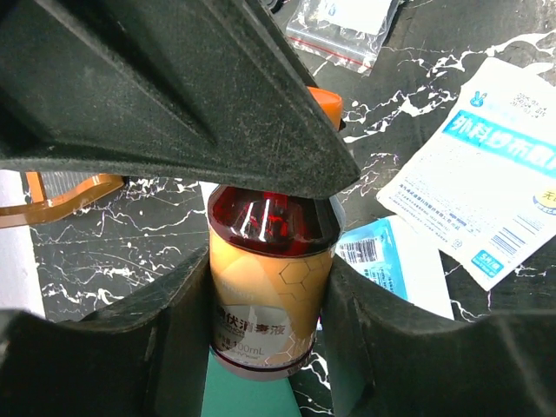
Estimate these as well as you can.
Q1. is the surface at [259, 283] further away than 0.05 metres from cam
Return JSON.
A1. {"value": true}

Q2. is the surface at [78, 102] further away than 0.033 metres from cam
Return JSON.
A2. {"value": true}

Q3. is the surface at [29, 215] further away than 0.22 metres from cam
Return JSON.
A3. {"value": true}

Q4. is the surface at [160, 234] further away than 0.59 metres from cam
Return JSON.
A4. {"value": false}

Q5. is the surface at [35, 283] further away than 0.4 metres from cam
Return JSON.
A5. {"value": true}

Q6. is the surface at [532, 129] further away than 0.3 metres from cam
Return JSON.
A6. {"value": false}

